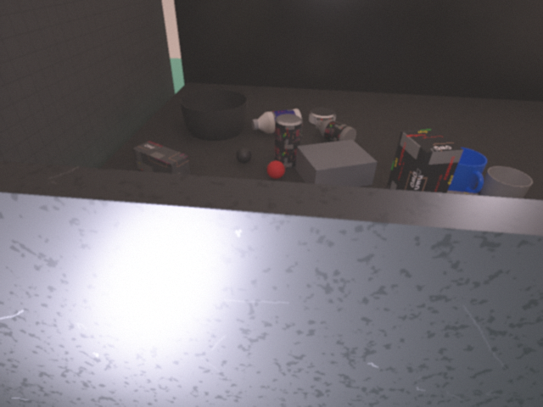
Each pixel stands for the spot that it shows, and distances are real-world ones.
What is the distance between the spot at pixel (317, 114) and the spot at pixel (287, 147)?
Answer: Approximately 305 mm.
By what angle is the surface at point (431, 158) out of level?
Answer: Approximately 90 degrees.
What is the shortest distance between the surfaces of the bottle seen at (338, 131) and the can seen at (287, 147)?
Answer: Approximately 139 mm.
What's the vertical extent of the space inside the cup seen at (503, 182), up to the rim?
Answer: Approximately 59 mm.
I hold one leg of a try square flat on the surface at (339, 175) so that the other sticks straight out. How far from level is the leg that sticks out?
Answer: Approximately 0 degrees.
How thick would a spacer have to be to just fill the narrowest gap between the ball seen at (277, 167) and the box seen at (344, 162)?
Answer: Approximately 40 mm.
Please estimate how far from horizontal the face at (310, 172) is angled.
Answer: Approximately 90 degrees.
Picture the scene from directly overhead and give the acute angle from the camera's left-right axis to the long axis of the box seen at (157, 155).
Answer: Approximately 33 degrees.
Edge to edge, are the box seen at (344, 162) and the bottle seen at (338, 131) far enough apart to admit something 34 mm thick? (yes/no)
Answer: Yes.
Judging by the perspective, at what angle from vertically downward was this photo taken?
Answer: Approximately 54 degrees.
